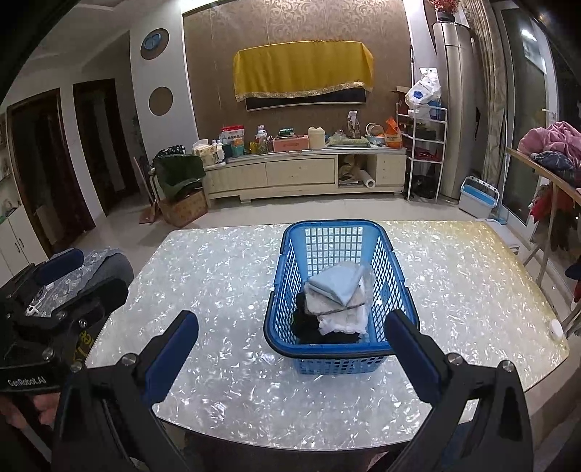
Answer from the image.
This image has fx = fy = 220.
- Tell me the distance from the camera to the spot at pixel x=223, y=106. A rough figure will do. Write numbers in words.
- five feet
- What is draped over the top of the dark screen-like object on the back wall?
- a yellow cloth
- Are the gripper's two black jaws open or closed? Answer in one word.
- open
- From the camera, how far is the spot at pixel x=380, y=106? A rough figure will do. Write numbers in words.
- five feet
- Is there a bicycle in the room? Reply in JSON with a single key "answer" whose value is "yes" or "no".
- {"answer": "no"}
- Give the depth of the TV cabinet at x=301, y=174 relative to the camera. A rough figure will do. Write numbers in words.
- five feet
- Camera-to-shiny pearl-pattern table at x=217, y=261 range? A rough figure will do. Write numbers in words.
- two feet
